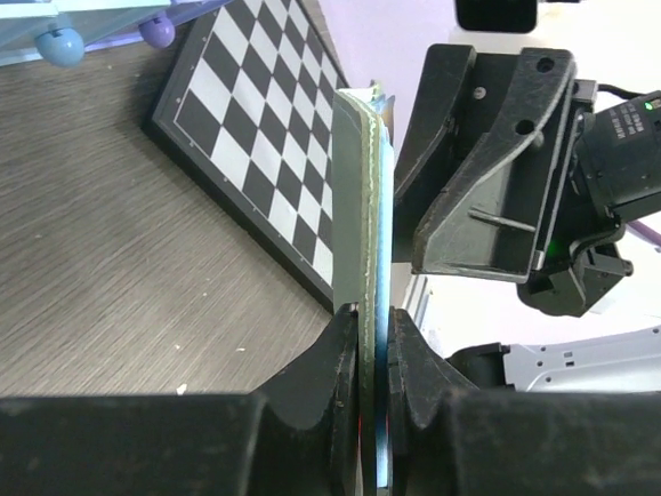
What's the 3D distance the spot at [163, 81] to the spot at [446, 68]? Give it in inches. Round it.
8 inches
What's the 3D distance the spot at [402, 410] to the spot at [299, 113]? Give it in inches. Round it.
18 inches
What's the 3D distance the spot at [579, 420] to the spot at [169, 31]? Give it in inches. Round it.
13 inches
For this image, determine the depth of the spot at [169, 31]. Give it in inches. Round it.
12 inches
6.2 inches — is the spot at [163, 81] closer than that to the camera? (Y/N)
N
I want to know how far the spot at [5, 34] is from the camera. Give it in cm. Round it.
20 centimeters
